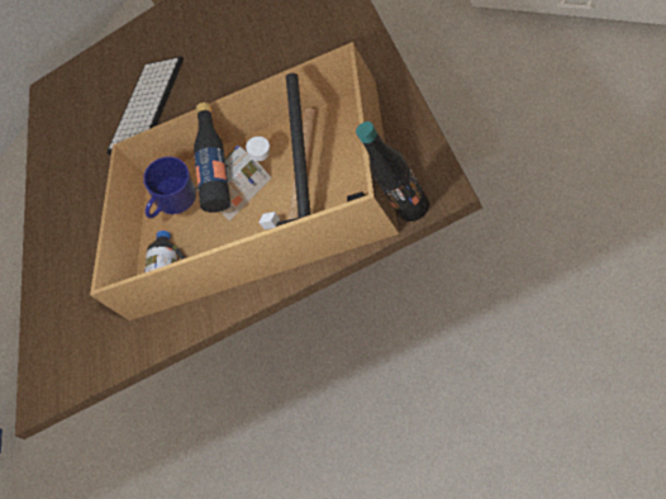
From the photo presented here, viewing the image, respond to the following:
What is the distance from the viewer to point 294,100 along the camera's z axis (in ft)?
4.406

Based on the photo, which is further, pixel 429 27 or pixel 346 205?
pixel 429 27

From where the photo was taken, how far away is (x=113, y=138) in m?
1.791

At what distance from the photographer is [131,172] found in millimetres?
1606

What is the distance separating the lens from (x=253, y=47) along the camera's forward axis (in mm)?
1747

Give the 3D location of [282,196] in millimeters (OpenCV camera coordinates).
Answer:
(-103, -108, 1434)

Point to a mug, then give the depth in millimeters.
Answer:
(167, 183), 1455 millimeters

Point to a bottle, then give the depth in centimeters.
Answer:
(210, 164), 136.9 centimeters

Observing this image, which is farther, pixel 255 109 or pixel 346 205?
pixel 255 109

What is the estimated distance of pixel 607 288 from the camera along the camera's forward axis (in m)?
1.708

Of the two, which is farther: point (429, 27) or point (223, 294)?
point (429, 27)

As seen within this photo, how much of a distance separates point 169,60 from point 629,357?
136.2cm

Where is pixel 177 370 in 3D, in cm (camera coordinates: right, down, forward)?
(-48.0, 37.4, 216.0)

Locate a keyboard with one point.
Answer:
(147, 99)

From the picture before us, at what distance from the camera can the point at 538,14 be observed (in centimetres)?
225.4

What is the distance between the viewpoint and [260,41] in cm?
174.9

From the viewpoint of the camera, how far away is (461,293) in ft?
6.138

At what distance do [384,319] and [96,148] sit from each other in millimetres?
894

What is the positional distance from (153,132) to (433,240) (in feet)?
2.781

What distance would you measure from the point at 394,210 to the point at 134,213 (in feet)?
2.062

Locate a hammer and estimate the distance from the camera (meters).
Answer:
(298, 148), 1.328 meters
